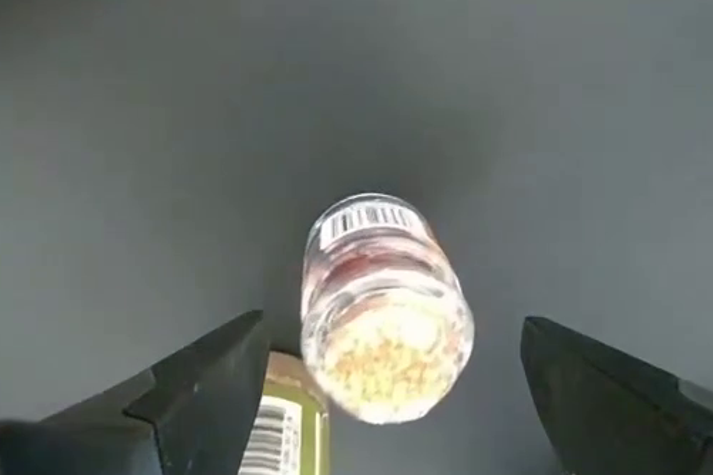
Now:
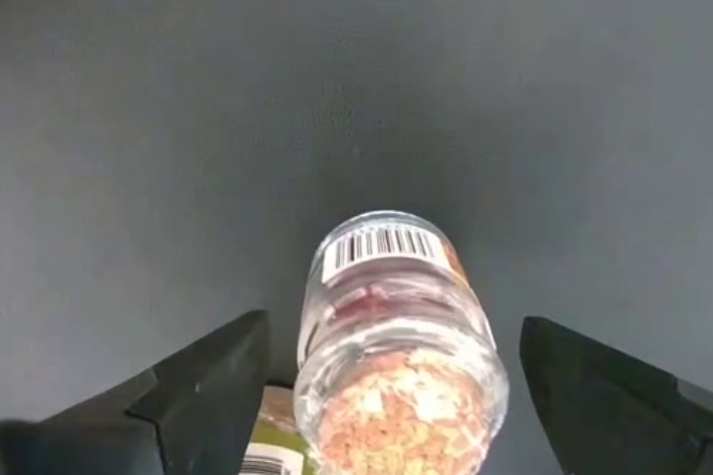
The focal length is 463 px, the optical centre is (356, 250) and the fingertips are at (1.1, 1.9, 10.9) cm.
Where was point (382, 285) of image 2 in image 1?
[369, 248]
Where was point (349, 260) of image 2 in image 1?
[343, 231]
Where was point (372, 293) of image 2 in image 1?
[361, 255]
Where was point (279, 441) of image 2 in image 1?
[282, 394]
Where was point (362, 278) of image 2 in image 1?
[353, 243]
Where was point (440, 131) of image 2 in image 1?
[414, 125]
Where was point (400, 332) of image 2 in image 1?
[385, 282]
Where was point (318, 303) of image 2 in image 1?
[316, 267]
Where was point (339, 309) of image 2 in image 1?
[334, 268]
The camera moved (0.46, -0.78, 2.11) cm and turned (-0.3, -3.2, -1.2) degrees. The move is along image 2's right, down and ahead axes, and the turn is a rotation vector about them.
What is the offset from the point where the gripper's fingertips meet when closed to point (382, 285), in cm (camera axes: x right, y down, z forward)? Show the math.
Same point in image 1: (369, 248)
Lens distortion: small
Without the rotation = (369, 248) rotated by (0.3, 3.2, 1.2) degrees = (395, 246)
Parallax in y = 246 - 285 = -39 px
Pixels from centre = 246 - 250 = -4 px
Depth = (focal length * move down - pixels from centre * move ahead) / parallax = (463 * (-0.78) - (-4) * 2.11) / (-39) = (-361.14 - (-8.44)) / (-39) = -352.7 / (-39) = 9.0 cm
Right of the camera = (x - centre x) * depth / focal length = (382 - 356) * 9.0 / 463 = 0.5 cm
Down from the camera = (y - centre y) * depth / focal length = (285 - 250) * 9.0 / 463 = 0.7 cm
From the fingertips = (right, down, depth) - fingertips = (0.5, 0.7, 9.0) - (1.1, 1.9, 10.9) = (-0.6, -1.2, -1.9) cm
Between the fingers? maybe
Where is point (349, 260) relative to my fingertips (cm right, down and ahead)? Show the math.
Same point in image 1: (343, 231)
Lens distortion: small
Without the rotation = (343, 231) rotated by (0.3, 3.2, 1.2) degrees = (369, 229)
Parallax in y = 229 - 260 = -31 px
Pixels from centre = 229 - 250 = -21 px
Depth = (focal length * move down - pixels from centre * move ahead) / parallax = (463 * (-0.78) - (-21) * 2.11) / (-31) = (-361.14 - (-44.31)) / (-31) = -316.83 / (-31) = 10.2 cm
Right of the camera = (x - centre x) * depth / focal length = (349 - 356) * 10.2 / 463 = -0.2 cm
Down from the camera = (y - centre y) * depth / focal length = (260 - 250) * 10.2 / 463 = 0.2 cm
From the fingertips = (right, down, depth) - fingertips = (-0.2, 0.2, 10.2) - (1.1, 1.9, 10.9) = (-1.3, -1.7, -0.7) cm
Between the fingers? maybe
